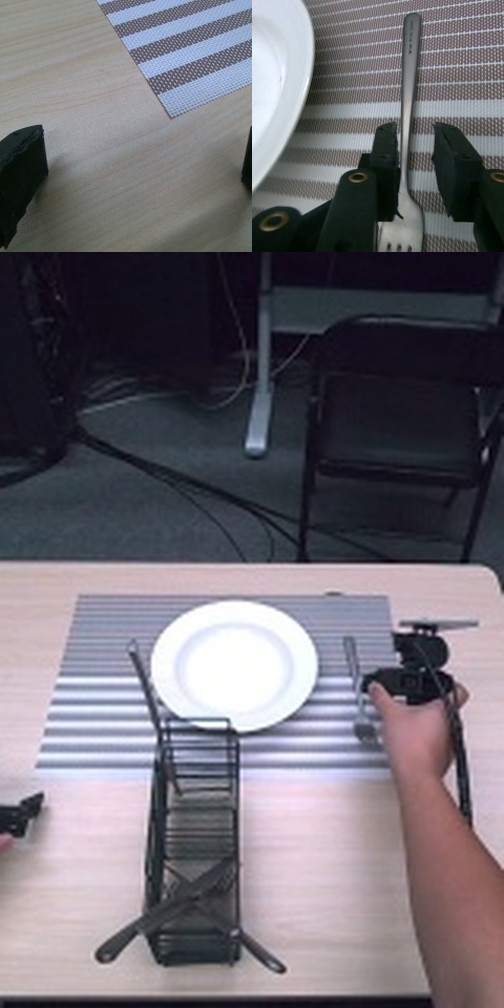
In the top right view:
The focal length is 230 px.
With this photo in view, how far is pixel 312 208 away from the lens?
0.15 meters

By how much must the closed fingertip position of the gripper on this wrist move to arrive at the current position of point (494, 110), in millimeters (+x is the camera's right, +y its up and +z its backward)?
(52, 15, -18)

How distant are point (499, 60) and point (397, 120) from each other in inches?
2.94

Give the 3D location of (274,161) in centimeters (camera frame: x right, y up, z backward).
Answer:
(-5.8, -2.0, -13.3)

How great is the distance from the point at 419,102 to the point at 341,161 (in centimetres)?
6.6

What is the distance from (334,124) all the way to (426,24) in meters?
0.10

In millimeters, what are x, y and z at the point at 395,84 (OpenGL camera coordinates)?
(12, 29, -161)

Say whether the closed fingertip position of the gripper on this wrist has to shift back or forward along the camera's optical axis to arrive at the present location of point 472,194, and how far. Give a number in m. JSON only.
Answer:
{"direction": "back", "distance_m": 0.040}

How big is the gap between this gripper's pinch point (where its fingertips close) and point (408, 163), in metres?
0.03

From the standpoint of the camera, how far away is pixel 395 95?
0.517ft

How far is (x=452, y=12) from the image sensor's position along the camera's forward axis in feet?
0.53

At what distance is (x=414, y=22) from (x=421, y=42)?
17mm

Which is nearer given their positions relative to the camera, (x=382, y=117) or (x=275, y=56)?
(x=382, y=117)

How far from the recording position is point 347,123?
0.542 feet

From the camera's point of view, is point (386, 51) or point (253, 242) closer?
point (253, 242)

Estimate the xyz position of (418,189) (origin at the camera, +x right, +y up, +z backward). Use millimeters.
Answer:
(24, -37, -133)

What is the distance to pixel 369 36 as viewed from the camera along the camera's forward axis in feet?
0.60

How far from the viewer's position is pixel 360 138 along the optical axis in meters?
0.16

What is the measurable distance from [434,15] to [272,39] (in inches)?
5.19

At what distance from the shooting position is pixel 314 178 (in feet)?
0.53

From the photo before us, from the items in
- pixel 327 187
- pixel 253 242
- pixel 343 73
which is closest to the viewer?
pixel 253 242

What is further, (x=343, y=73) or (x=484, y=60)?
(x=343, y=73)

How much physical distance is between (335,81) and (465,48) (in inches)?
3.89

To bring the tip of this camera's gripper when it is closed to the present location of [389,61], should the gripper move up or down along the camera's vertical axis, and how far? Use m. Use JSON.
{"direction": "up", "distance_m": 0.054}

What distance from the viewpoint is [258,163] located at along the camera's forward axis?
0.14m

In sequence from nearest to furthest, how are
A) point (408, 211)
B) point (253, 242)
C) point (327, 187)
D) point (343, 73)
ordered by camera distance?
1. point (253, 242)
2. point (408, 211)
3. point (327, 187)
4. point (343, 73)

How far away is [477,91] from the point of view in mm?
137
